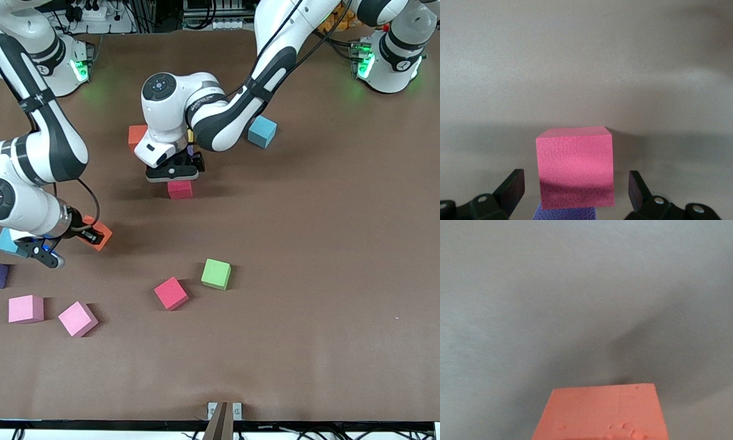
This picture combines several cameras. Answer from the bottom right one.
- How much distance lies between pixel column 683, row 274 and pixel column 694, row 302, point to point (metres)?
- About 0.023 m
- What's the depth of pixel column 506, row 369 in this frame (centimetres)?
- About 24.0 cm
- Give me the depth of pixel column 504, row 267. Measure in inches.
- About 8.7 in
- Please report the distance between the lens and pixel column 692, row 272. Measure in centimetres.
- About 20.6 cm
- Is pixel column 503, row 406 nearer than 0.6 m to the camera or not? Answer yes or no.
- Yes
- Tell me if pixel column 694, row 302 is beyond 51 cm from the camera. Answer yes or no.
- No
